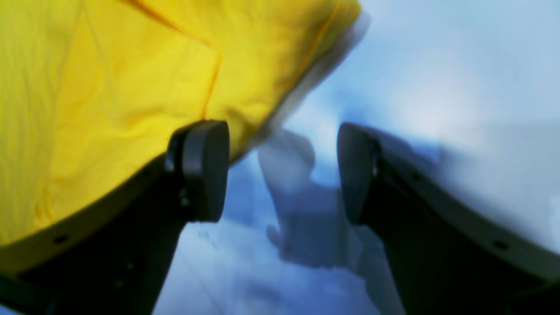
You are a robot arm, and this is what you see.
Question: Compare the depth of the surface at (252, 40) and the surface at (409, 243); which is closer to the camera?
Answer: Looks like the surface at (409, 243).

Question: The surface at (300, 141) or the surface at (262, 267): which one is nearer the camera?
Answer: The surface at (300, 141) is in front.

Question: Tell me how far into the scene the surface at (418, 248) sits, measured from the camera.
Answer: Depth: 67 mm.

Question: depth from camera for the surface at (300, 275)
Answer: 152 mm or so.

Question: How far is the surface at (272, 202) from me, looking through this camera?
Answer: It's roughly 149 mm from the lens.

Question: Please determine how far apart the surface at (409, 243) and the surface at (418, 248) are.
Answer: Roughly 3 mm in a straight line.

